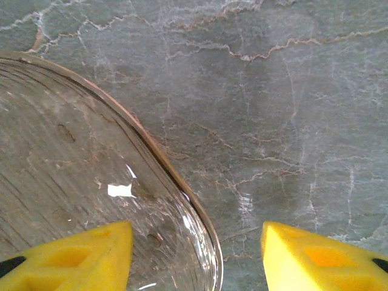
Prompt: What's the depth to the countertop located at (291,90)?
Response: Looks like 8.5 centimeters.

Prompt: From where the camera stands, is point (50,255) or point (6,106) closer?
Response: Going with point (50,255).

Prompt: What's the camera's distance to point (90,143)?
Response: Close to 10.1 centimeters.

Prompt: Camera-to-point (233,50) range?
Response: Approximately 8.2 centimeters.

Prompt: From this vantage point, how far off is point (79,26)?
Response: Somewhere near 8.5 centimeters.

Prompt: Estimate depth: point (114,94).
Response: About 9.2 centimeters.

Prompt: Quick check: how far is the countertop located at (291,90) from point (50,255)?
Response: The distance is about 9.2 centimeters.

